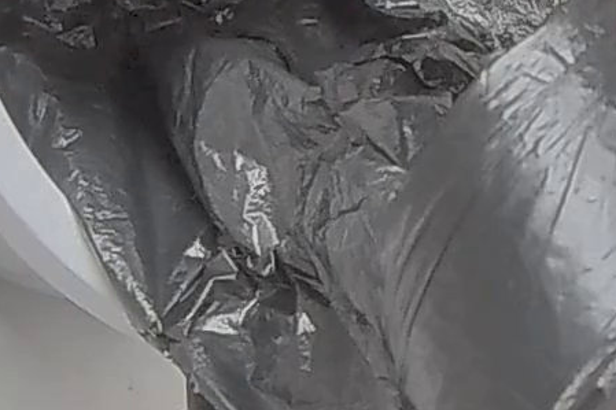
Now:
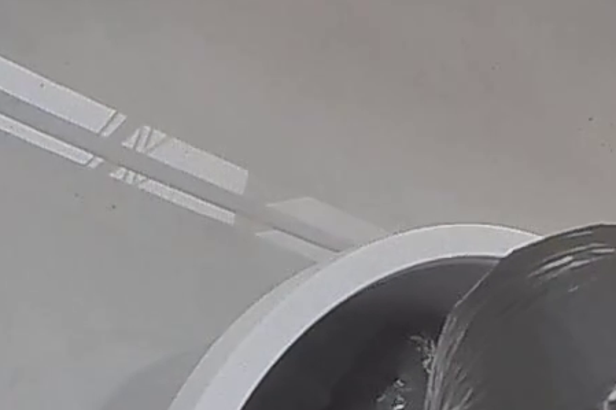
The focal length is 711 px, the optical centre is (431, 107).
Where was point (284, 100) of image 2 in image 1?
out of view
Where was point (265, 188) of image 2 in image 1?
out of view
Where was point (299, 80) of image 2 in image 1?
out of view
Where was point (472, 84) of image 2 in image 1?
out of view
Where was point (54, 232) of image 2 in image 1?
out of view
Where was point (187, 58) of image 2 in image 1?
out of view
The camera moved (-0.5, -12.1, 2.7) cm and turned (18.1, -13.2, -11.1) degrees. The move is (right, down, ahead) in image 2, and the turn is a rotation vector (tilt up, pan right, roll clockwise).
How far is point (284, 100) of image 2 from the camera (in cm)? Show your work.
In image 1: out of view, so can't triangulate
Depth by eye: about 49.0 cm
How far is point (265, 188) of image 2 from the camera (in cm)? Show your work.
In image 1: out of view, so can't triangulate
Depth by eye: about 45.8 cm
